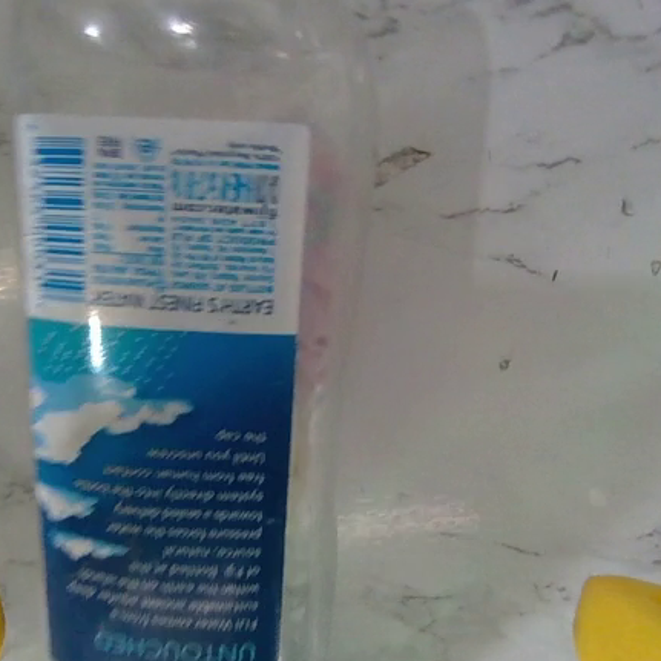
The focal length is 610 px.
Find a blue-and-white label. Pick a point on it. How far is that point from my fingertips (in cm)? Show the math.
Where the fingertips would meet: pixel (290, 606), depth: about 9.3 cm
Blue-and-white label: pixel (166, 223), depth: about 8.1 cm
Forward = object depth - fingertip depth = 8.1 - 9.3 = -1.2 cm
Right of the fingertips: about -1.7 cm
Down from the fingertips: about -5.6 cm
Total distance = sqrt(forward^2 + right^2 + down^2) = sqrt((-1.2)^2 + (-1.7)^2 + (-5.6)^2) = 6.0 cm
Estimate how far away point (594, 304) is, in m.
0.13
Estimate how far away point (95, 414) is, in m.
0.09
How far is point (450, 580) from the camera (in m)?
0.15
